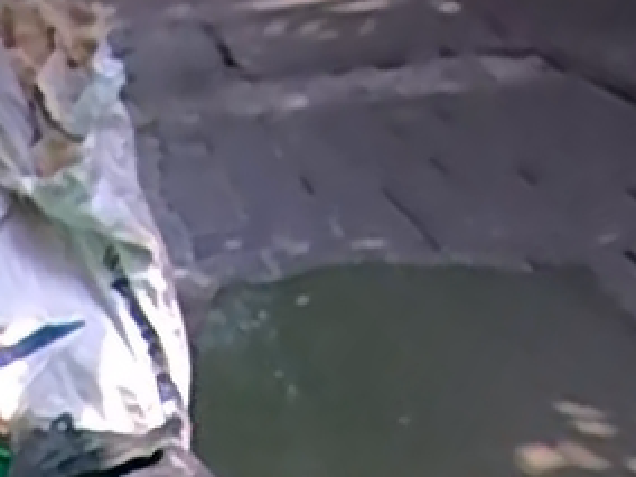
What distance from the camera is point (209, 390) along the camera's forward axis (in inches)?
61.58

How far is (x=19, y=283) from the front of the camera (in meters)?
0.936

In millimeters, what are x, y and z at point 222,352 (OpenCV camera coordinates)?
(-115, 138, 1698)

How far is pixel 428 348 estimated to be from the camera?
159.8cm

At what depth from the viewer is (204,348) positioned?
171.7 cm

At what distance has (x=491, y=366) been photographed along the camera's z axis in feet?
5.175

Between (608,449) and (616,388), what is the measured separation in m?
0.142

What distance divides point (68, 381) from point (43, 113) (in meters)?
0.181

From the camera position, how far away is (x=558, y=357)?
62.96 inches

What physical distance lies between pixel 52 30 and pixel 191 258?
1.185 m

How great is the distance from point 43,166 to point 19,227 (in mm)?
66

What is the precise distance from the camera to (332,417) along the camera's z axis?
1.472 metres

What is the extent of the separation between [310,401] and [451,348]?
0.192 m

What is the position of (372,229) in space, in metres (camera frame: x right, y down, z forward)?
(0.085, -0.014, 2.220)

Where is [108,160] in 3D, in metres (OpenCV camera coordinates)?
(-0.138, -0.052, 0.923)

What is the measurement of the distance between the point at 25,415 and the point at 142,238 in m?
0.140

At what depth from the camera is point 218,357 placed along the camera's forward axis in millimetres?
1681

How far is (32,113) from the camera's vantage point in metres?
0.949
